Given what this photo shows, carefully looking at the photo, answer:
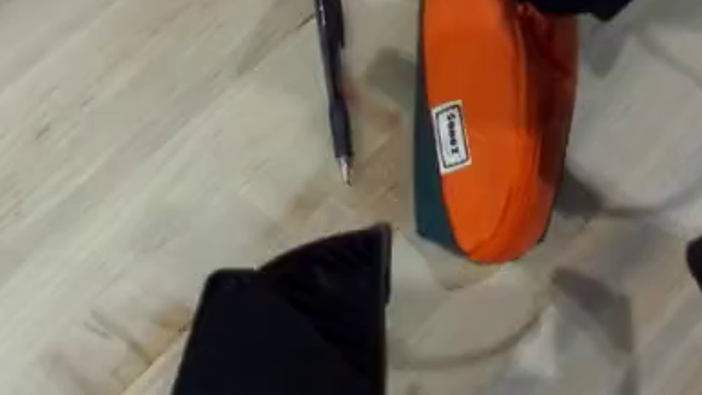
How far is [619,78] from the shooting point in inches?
16.08

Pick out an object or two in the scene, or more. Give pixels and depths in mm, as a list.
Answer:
- tabletop (35, 140): 400 mm

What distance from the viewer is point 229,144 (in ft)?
1.309

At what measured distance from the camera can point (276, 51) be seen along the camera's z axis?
16.26 inches

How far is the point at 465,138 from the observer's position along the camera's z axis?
1.123ft

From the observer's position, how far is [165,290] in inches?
14.90

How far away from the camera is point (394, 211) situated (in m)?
0.389

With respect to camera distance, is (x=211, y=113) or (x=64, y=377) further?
(x=211, y=113)

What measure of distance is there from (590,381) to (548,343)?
3.1cm

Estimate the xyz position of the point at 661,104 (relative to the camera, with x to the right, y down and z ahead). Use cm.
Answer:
(19.5, -5.9, 40.5)

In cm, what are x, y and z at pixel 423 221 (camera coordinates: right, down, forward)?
(4.1, 1.4, 37.1)

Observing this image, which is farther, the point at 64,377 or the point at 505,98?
the point at 64,377

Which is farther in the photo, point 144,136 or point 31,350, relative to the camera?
point 144,136

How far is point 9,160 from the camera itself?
1.304 ft

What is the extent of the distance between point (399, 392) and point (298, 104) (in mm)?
180

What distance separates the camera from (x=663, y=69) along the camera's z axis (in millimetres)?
410

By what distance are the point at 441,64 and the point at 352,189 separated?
9.0 centimetres

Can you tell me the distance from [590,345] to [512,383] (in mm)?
51
